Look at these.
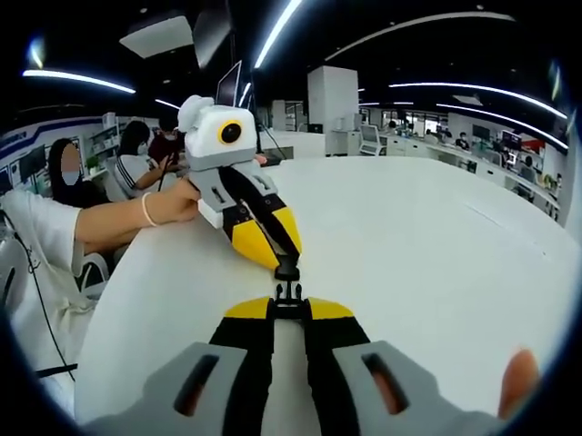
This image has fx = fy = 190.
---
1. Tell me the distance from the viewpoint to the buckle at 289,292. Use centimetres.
13.5
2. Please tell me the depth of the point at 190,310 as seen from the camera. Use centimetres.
12.3
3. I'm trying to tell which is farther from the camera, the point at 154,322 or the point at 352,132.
point at 352,132
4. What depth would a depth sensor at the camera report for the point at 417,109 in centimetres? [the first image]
386.2
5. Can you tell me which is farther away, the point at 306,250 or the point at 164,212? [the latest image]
point at 164,212
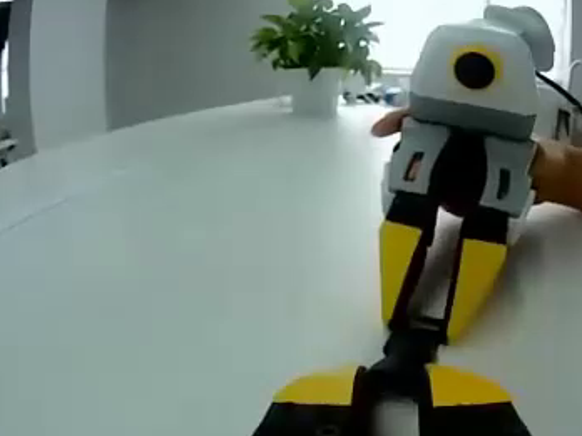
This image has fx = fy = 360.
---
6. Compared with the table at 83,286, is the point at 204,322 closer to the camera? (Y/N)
Y
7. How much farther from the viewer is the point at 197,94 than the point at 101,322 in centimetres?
262.0
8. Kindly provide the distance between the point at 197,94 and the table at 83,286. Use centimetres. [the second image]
287.6
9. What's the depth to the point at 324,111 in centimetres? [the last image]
93.2
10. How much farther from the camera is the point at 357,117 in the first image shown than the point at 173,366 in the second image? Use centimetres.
320.4
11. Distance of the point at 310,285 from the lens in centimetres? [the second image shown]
18.7
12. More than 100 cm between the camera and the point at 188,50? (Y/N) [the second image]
Y
